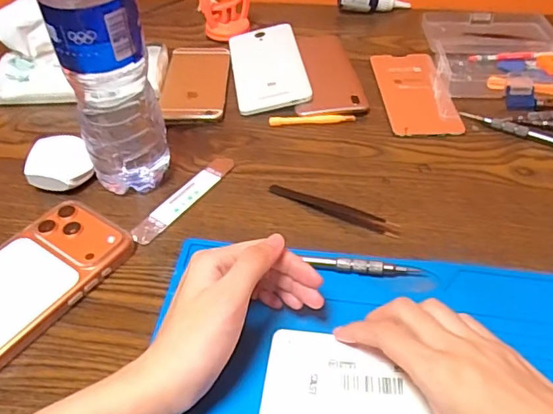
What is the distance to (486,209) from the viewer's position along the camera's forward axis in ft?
1.393

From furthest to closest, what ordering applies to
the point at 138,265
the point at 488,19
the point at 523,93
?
1. the point at 488,19
2. the point at 523,93
3. the point at 138,265

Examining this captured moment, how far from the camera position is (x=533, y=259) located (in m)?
0.392

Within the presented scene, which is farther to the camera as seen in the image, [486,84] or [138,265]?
[486,84]

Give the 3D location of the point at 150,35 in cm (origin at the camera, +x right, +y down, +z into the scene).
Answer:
(-15.3, -20.9, 63.0)

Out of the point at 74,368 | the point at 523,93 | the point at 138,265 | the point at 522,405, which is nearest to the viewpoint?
the point at 522,405

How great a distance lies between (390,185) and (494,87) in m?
0.196

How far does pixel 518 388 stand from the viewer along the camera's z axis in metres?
0.253

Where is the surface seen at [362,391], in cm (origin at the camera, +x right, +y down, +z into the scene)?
(5.1, 11.0, 31.0)

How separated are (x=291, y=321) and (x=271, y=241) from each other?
69 millimetres

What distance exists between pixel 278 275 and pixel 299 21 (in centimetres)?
44.1

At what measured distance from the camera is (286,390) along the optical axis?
30.9cm

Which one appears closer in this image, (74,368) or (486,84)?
(74,368)

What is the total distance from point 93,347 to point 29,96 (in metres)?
0.319

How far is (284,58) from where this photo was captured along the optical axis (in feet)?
1.875

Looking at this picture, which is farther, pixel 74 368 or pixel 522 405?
pixel 74 368

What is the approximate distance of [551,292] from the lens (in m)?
0.362

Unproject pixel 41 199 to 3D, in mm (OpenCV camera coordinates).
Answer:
(-201, -6, 446)

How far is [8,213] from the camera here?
0.436m

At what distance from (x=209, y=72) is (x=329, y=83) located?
0.135 meters

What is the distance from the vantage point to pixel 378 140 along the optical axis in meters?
0.492

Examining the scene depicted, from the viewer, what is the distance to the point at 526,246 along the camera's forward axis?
15.76 inches

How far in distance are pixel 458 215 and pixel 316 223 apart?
11.5 cm
